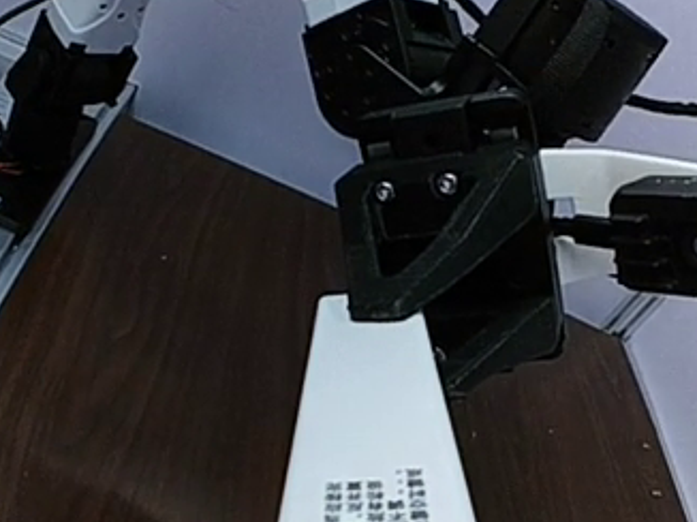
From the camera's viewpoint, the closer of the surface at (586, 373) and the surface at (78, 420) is the surface at (78, 420).
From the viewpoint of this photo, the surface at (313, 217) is 781 mm away.
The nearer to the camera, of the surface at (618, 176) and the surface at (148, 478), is the surface at (618, 176).
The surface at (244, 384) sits 551 mm from the camera.
